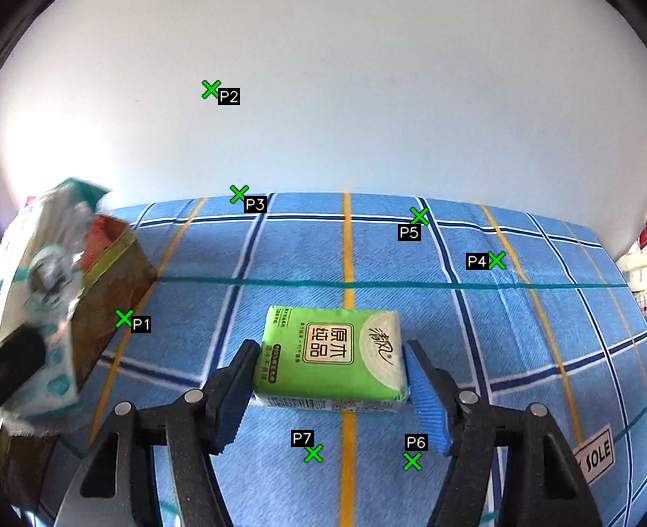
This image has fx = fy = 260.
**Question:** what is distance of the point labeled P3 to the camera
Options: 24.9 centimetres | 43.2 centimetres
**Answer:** 24.9 centimetres

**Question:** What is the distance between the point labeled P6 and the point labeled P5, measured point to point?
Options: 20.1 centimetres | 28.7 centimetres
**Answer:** 20.1 centimetres

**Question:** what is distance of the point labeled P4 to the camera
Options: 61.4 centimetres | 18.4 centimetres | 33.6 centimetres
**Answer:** 18.4 centimetres

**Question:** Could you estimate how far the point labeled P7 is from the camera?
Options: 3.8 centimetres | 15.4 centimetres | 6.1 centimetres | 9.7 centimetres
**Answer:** 9.7 centimetres

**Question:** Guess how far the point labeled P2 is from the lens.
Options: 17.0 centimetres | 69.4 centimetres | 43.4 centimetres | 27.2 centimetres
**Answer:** 17.0 centimetres

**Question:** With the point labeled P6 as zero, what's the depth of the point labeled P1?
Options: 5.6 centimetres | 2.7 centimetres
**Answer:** 5.6 centimetres

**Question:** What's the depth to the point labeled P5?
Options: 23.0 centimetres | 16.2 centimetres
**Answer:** 23.0 centimetres

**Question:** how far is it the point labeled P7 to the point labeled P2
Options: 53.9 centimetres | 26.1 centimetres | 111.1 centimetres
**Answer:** 26.1 centimetres

